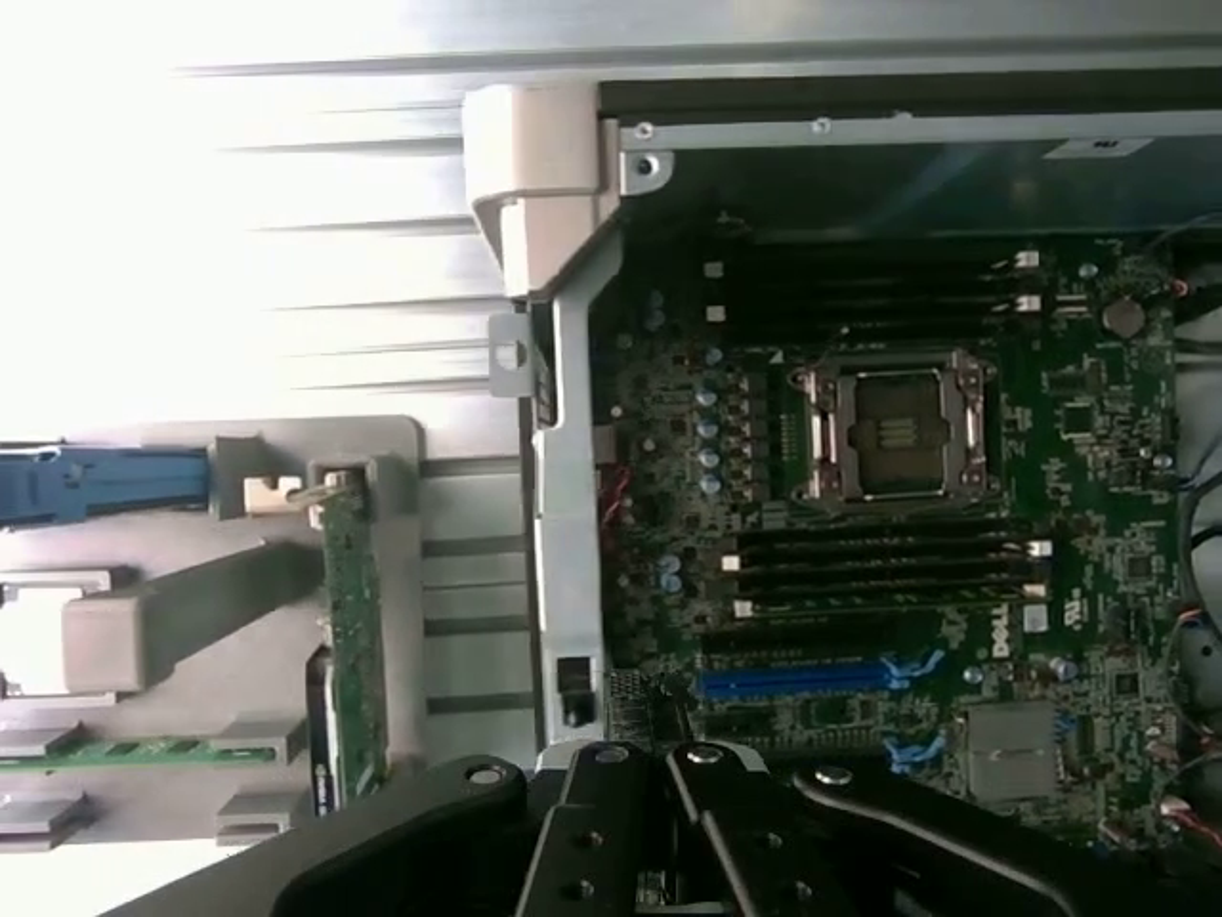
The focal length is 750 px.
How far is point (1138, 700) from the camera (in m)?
0.37
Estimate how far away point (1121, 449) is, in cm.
36.3
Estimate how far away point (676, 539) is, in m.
0.36
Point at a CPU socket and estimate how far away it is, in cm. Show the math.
Position in the image: (898, 419)
Edge pixels: (811, 433), (983, 426)
Apparent span = sqrt((983 - 811)**2 + (433 - 426)**2) = 172 px
Physical span ~ 8.4 cm
Depth = focal length * physical span / apparent span = 750 * 8.4 / 172 = 36.6 cm
